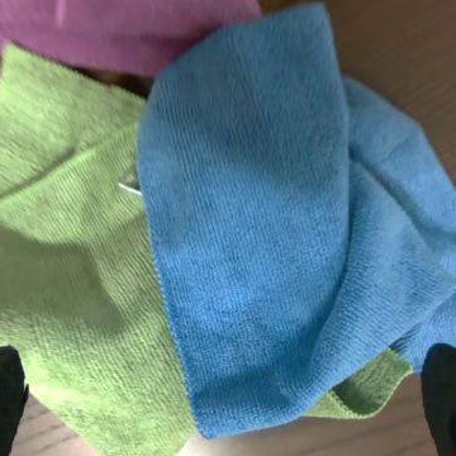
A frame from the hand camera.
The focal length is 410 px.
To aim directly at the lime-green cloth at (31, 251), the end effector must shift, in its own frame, down.
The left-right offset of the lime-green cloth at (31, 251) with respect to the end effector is 9.6 cm left.
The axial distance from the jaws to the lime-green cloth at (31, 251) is 11.4 cm.
